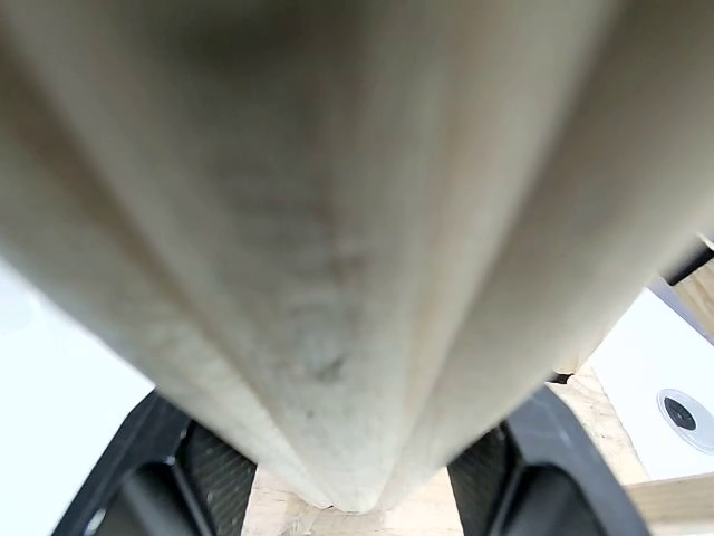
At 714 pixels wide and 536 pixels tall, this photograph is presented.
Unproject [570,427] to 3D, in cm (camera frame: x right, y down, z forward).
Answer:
(3.6, 2.3, 5.6)

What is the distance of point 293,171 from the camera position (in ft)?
0.131

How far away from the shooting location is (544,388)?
62mm

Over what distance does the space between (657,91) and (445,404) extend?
5.0 cm

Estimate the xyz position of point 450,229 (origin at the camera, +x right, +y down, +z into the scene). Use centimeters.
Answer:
(1.2, -0.8, 4.2)

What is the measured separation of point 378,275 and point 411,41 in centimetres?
2.7

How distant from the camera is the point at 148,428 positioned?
2.28 inches

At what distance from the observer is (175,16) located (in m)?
0.032

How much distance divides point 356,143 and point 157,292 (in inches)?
1.29

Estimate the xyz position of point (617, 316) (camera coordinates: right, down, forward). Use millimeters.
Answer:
(43, 4, 55)

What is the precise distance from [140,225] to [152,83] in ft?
0.054

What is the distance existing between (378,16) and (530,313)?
0.136 ft

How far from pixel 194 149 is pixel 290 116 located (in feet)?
0.039

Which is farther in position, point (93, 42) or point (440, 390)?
point (440, 390)

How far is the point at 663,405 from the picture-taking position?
245 mm

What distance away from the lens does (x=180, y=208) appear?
4.2cm

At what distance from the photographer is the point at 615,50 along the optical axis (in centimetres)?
3.8

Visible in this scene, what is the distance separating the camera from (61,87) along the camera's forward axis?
0.115 ft

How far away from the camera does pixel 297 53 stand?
0.037 m
